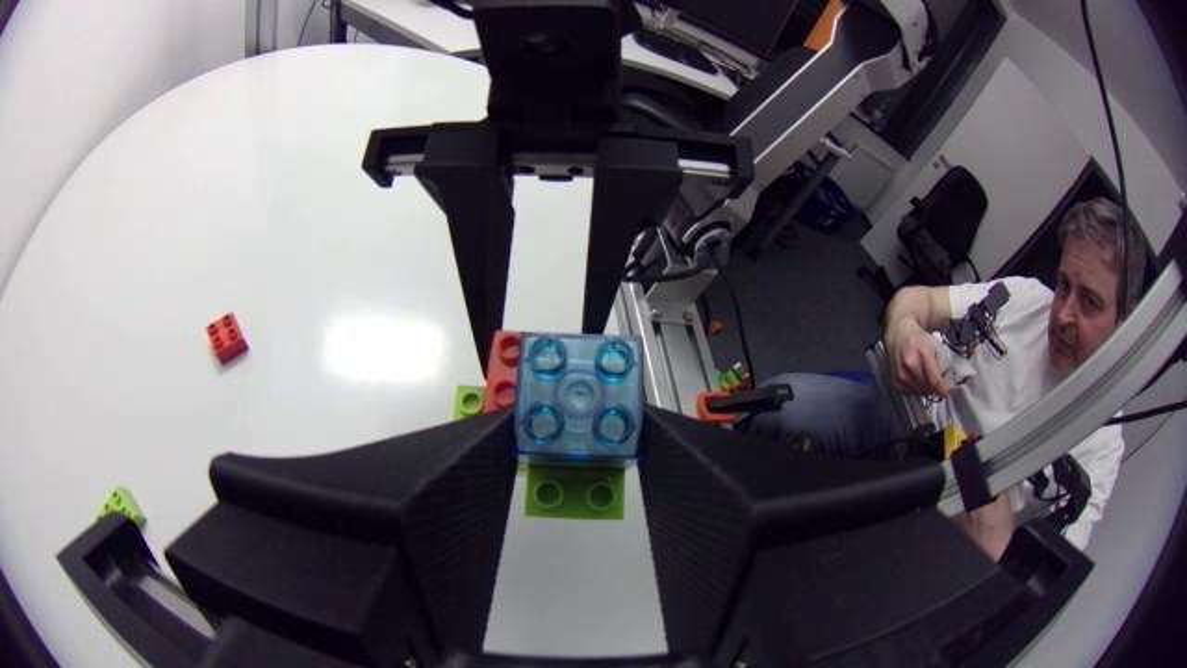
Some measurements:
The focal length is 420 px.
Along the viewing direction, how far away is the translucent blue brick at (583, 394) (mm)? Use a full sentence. From where the picture was taken, the translucent blue brick at (583, 394) is about 99 millimetres away.
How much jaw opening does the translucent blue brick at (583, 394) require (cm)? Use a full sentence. Edge to edge, the translucent blue brick at (583, 394) spans 3.0 centimetres.
